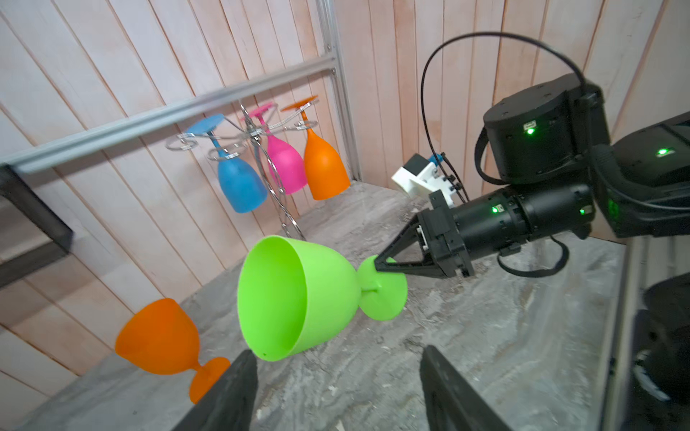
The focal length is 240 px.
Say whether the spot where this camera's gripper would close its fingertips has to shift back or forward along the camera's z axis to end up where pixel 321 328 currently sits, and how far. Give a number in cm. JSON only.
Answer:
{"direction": "forward", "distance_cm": 7.9}

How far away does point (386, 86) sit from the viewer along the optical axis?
71.0 cm

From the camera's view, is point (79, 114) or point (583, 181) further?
point (79, 114)

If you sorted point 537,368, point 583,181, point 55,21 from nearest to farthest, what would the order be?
point 583,181, point 537,368, point 55,21

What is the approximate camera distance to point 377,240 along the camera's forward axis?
62.0 cm

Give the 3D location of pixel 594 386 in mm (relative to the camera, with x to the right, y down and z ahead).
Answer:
(330, 197, 309)

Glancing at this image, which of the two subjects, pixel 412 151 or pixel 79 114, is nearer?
pixel 79 114

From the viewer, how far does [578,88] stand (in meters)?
0.175

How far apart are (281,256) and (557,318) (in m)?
0.444

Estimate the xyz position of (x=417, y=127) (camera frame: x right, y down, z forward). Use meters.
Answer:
(0.232, -0.260, 0.707)

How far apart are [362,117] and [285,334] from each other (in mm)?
758

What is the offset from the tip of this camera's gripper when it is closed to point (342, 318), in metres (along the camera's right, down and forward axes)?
(0.004, 0.020, 0.097)

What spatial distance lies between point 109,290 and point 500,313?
0.788 m

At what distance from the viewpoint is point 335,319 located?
18.3 cm

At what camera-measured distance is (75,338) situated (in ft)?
1.668

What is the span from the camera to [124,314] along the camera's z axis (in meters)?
0.559

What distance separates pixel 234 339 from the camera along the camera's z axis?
0.489 metres

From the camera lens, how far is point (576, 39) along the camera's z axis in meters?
0.423

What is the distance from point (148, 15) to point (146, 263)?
490mm

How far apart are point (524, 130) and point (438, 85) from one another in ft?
1.658

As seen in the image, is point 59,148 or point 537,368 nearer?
point 537,368

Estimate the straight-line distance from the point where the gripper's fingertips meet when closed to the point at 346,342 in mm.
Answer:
367

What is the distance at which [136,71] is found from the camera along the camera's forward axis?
48.5cm

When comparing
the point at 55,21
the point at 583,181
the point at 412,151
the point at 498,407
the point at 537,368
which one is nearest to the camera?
the point at 583,181

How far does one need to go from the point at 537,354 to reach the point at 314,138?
0.481 metres

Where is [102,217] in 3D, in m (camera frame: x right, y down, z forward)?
(-0.487, -0.009, 0.500)

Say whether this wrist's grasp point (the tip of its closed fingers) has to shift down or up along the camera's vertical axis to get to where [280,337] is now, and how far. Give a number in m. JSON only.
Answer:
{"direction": "down", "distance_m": 0.040}
